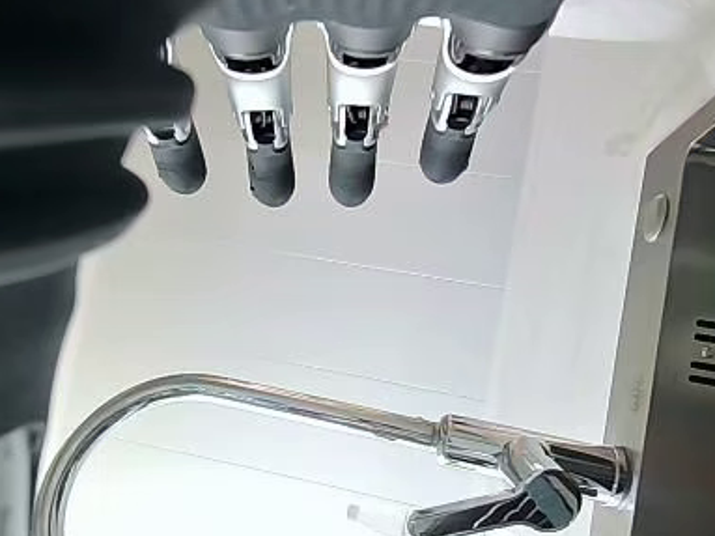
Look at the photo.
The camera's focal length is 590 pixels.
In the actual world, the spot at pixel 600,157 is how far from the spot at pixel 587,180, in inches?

approx. 1.6in

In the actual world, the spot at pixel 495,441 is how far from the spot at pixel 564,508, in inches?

approx. 2.7in

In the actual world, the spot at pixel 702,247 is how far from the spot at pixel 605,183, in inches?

approx. 8.7in

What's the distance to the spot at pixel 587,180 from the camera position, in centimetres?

approx. 70.0cm

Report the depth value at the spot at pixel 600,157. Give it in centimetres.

approx. 66.5cm

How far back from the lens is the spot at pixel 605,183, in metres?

approx. 0.637m

